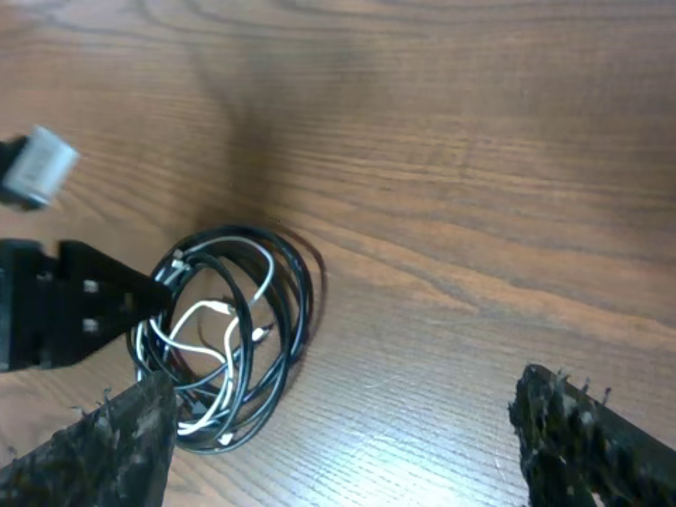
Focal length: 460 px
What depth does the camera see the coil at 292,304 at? 339 mm
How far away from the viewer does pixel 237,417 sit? 335 mm
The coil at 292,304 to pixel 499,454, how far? 167 mm
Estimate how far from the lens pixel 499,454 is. 257 mm
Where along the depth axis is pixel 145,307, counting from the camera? 297 mm
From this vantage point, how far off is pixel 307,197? 353 mm
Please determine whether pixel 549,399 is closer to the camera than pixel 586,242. yes
